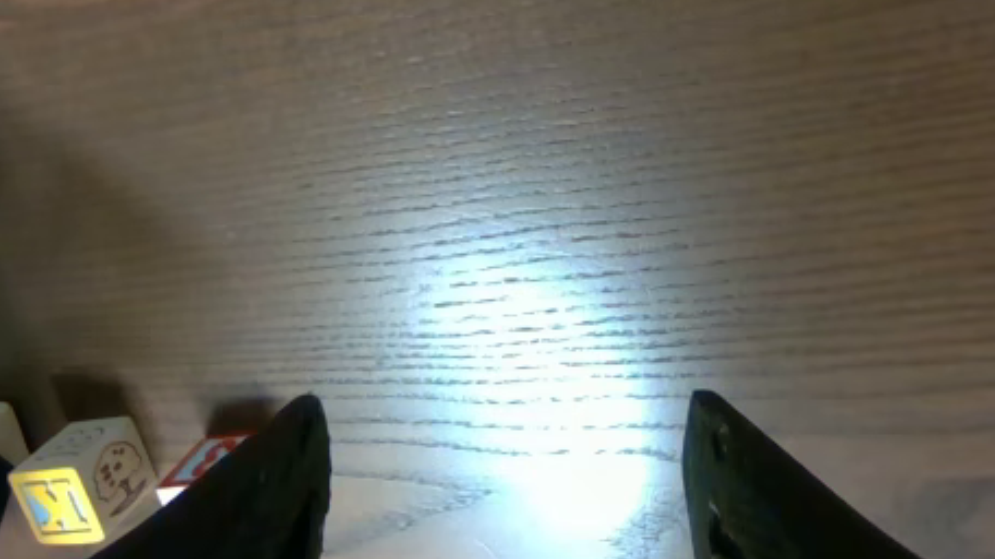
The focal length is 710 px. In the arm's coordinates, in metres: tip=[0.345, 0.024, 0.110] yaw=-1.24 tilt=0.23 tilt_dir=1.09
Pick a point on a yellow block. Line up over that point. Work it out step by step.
Yellow block: pixel (49, 490)
Going straight down, the gripper lands at: (563, 209)
Error right in the picture ~ -0.172 m
Error up in the picture ~ -0.104 m
Picture right, in the arm's axes = (cos(yaw), sin(yaw)) = (cos(-1.24), sin(-1.24)) = (0.325, -0.946)
Picture up, in the arm's axes = (-sin(yaw), cos(yaw)) = (0.946, 0.325)
Move = error right * picture right + error up * picture up = -0.172 * (0.325, -0.946) + (-0.104) * (0.946, 0.325) = (-0.154, 0.129) m
Target = tip + move = (0.345, 0.024) + (-0.154, 0.129) = (0.191, 0.153) m
Length of the move = sqrt((-0.154)**2 + 0.129**2) = 0.201 m
Lined up before the move (within 0.02 m)? 0.201 >= 0.02, so no
